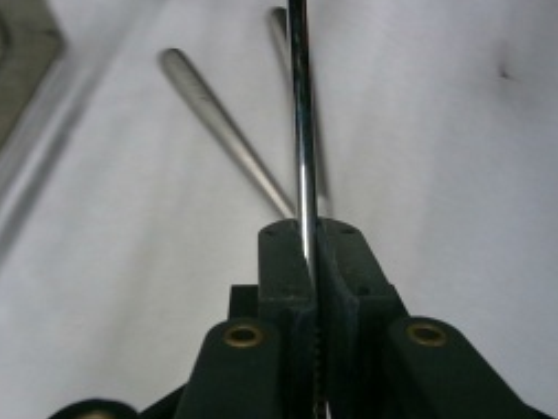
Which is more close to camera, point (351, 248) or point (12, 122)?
point (351, 248)

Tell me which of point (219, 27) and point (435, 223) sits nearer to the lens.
point (435, 223)

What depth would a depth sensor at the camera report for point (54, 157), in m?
0.208

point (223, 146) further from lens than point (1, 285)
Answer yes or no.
Yes

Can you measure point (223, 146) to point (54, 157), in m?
0.075

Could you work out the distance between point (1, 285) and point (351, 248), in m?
0.154

